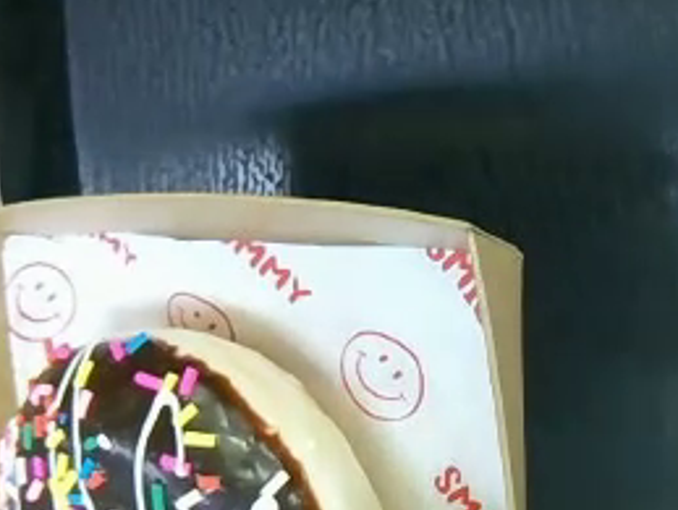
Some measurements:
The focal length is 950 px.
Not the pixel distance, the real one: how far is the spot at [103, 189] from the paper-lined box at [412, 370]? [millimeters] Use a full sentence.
Between the spot at [103, 189] and the paper-lined box at [412, 370], the distance is 188 mm.
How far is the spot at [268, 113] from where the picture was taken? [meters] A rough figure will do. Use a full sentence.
The spot at [268, 113] is at a depth of 0.30 m.
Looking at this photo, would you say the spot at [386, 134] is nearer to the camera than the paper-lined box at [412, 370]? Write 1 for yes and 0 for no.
0
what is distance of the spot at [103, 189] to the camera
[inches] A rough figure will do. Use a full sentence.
The spot at [103, 189] appears at a camera distance of 12 in.
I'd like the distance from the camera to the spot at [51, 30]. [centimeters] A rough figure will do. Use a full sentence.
From the viewpoint of this photo, the spot at [51, 30] is 31 cm away.
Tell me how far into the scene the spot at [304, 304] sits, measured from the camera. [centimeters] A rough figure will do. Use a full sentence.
The estimated depth of the spot at [304, 304] from the camera is 16 cm.
